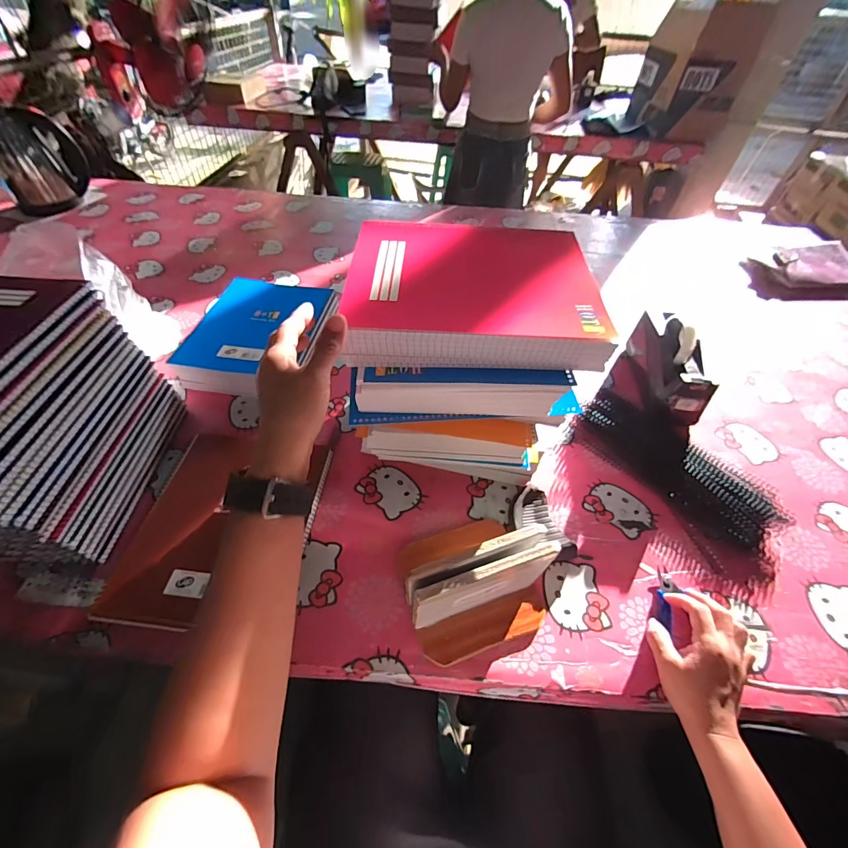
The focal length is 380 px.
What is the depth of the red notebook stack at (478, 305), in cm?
39.9
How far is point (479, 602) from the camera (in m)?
0.35
